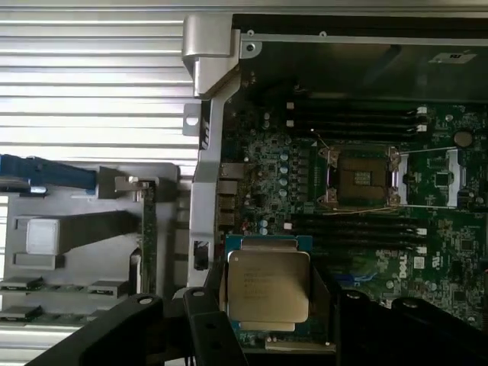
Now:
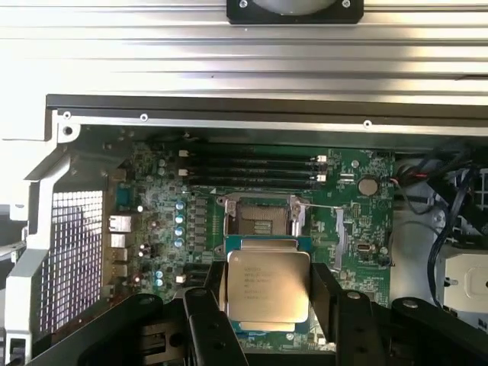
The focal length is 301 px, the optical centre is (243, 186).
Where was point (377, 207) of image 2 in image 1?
[471, 159]
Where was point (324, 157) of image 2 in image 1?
[424, 108]
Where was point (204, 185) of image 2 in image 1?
[306, 138]
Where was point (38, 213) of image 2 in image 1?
[209, 130]
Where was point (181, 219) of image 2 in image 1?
[286, 170]
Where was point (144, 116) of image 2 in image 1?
[323, 33]
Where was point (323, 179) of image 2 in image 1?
[424, 129]
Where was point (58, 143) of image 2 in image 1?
[240, 59]
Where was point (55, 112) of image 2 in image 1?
[238, 31]
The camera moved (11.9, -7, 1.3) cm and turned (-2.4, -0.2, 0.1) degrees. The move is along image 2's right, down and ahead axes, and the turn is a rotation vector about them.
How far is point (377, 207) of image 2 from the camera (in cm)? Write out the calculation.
Same point in image 1: (471, 159)
Lens distortion: small
With the camera's turn undone = (471, 159) rotated by (2.4, 0.2, -0.1) degrees = (474, 146)
Parallax in x = 474 − 377 = 97 px
Pixels from centre = 474 − 243 = 231 px
Depth = (focal length × move right − pixels from centre × move ahead) ÷ parallax = (301 × 11.9 − 231 × 1.3) ÷ 97 = (3581.9 − 300.3) ÷ 97 = 3281.6 ÷ 97 = 33.8 cm
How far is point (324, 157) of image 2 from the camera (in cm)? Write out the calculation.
Same point in image 1: (424, 108)
Lens distortion: small
With the camera's turn undone = (424, 108) rotated by (2.4, 0.2, -0.1) degrees = (427, 94)
Parallax in x = 427 − 324 = 103 px
Pixels from centre = 427 − 243 = 184 px
Depth = (focal length × move right − pixels from centre × move ahead) ÷ parallax = (301 × 11.9 − 184 × 1.3) ÷ 103 = (3581.9 − 239.2) ÷ 103 = 3342.7 ÷ 103 = 32.5 cm
